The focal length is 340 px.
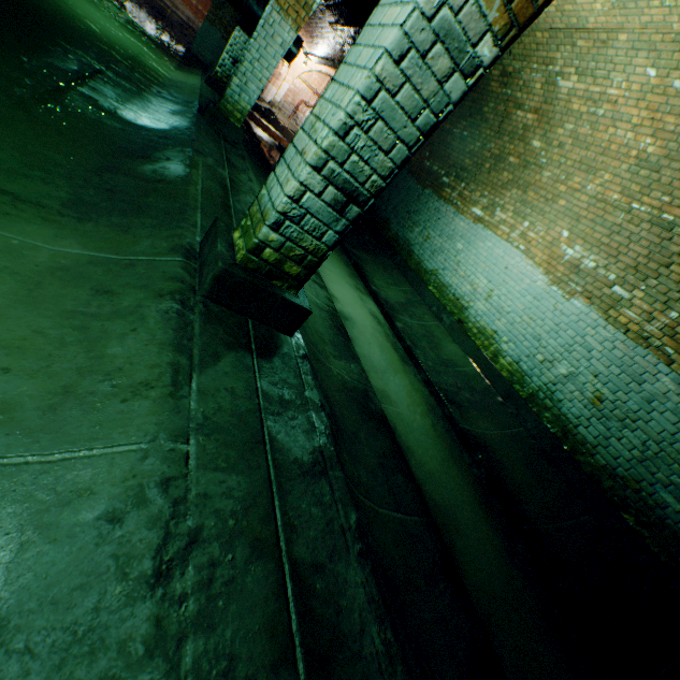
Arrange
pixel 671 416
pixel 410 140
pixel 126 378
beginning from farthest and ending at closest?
1. pixel 671 416
2. pixel 410 140
3. pixel 126 378

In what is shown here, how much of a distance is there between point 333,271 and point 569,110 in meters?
4.65

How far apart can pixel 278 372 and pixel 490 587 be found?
2.35 metres

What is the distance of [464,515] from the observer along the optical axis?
3.11 metres

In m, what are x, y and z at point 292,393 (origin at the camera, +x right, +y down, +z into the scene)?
(-0.25, 0.28, 1.81)

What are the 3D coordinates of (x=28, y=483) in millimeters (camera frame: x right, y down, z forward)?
(-873, 403, 964)

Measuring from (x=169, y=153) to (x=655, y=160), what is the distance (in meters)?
6.13

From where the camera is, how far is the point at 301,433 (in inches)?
64.0

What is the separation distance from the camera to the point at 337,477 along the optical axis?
158cm

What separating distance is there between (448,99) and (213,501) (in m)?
1.99

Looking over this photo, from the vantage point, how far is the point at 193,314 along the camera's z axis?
172cm

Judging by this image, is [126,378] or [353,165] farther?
[353,165]

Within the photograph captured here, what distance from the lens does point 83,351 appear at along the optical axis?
4.46 feet

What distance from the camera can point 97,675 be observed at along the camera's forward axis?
72cm

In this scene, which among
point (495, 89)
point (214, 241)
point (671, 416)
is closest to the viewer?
point (214, 241)

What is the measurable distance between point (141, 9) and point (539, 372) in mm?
28124

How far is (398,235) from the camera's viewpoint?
357 inches

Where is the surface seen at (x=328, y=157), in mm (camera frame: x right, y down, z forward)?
(-58, -892, 1673)

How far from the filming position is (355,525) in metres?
1.44

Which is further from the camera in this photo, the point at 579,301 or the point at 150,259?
the point at 579,301

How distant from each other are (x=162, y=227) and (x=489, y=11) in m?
2.10

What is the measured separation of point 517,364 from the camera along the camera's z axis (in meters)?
5.61

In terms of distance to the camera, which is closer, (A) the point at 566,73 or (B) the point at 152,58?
(A) the point at 566,73
